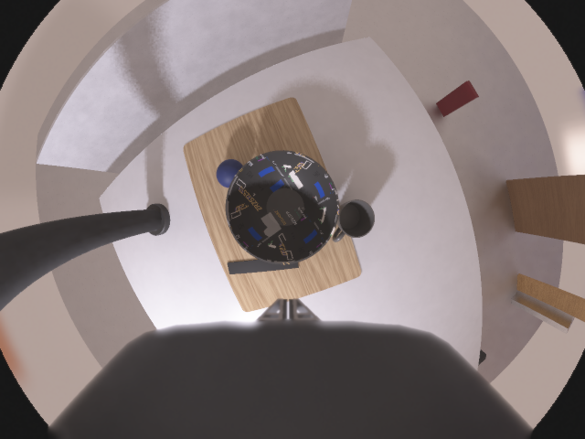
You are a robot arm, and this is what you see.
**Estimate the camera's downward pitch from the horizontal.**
85°.

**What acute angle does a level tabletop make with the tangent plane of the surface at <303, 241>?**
56°.

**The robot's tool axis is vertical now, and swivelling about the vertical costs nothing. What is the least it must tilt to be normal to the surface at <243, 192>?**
61°.

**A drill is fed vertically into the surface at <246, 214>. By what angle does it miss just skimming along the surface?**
35°.

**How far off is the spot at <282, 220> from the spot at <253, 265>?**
132 mm.

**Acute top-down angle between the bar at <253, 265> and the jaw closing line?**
8°.

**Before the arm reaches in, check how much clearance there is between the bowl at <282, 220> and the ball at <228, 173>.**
23 mm.

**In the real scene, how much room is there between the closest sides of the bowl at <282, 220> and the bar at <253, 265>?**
50 mm.

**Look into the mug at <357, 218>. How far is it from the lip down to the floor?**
79 mm.

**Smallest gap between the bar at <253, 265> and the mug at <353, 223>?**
95 mm.

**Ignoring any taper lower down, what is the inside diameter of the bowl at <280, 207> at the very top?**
205 mm.

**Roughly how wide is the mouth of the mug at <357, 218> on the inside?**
71 mm.

